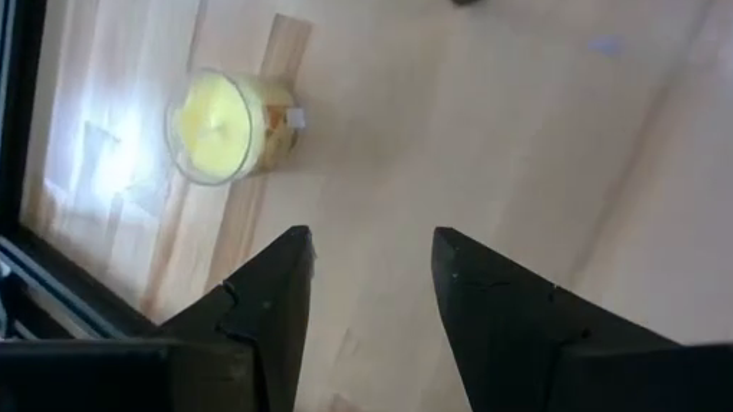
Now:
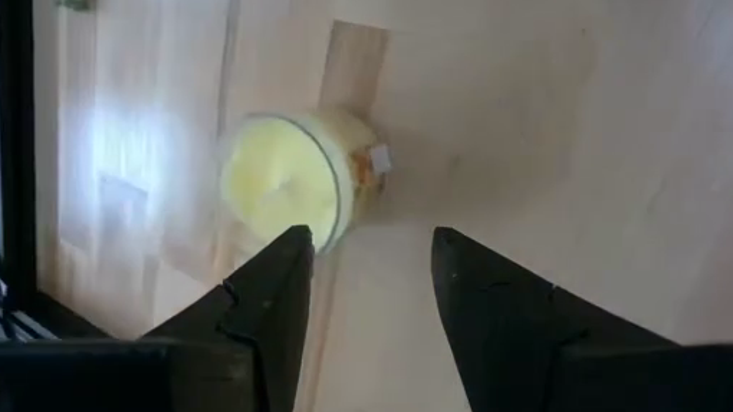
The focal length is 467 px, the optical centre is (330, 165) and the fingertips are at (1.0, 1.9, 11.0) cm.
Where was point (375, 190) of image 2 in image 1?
[289, 140]
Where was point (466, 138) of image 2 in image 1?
[358, 107]
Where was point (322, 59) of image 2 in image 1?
[265, 41]
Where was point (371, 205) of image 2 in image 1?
[284, 153]
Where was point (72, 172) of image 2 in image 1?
[63, 121]
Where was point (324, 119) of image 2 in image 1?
[252, 79]
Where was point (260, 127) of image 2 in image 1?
[206, 81]
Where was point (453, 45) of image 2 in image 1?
[355, 39]
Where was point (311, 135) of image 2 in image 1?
[238, 88]
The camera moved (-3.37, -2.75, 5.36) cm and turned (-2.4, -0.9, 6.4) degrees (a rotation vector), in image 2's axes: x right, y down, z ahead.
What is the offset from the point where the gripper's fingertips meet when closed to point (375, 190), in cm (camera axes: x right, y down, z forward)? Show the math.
In image 1: (289, 140)
Lens distortion: small
Corrected for the turn = (289, 140) rotated by (2.4, 0.9, -6.4) degrees = (293, 125)
Shift in x = 293 - 375 = -82 px
Pixels from centre = 293 - 330 = -37 px
Depth = (focal length × move right - pixels from centre × move ahead) / shift = (467 × (-3.37) - (-37) × 5.36) / (-82) = (-1573.79 - (-198.32)) / (-82) = -1375.47 / (-82) = 16.8 cm
Right of the camera = (x - centre x) × depth / focal length = (375 - 330) × 16.8 / 467 = 1.6 cm
Down from the camera = (y - centre y) × depth / focal length = (190 - 165) × 16.8 / 467 = 0.9 cm
From the fingertips = (right, down, depth) - fingertips = (1.6, 0.9, 16.8) - (1.0, 1.9, 11.0) = (0.6, -1.0, 5.8) cm
Would closing now pinch that exact spot? no
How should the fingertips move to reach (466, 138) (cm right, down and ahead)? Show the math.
In image 1: (358, 107)
Lens distortion: small
Corrected for the turn = (358, 107) rotated by (2.4, 0.9, -6.4) degrees = (358, 84)
Shift in x = 358 - 466 = -108 px
Pixels from centre = 358 - 330 = 28 px
Depth = (focal length × move right - pixels from centre × move ahead) / shift = (467 × (-3.37) - 28 × 5.36) / (-108) = (-1573.79 - 150.08) / (-108) = -1723.87 / (-108) = 16.0 cm
Right of the camera = (x - centre x) × depth / focal length = (466 - 330) × 16.0 / 467 = 4.7 cm
Down from the camera = (y - centre y) × depth / focal length = (138 - 165) × 16.0 / 467 = -0.9 cm
From the fingertips = (right, down, depth) - fingertips = (4.7, -0.9, 16.0) - (1.0, 1.9, 11.0) = (3.7, -2.8, 5.0) cm
Would closing now pinch that exact spot? no
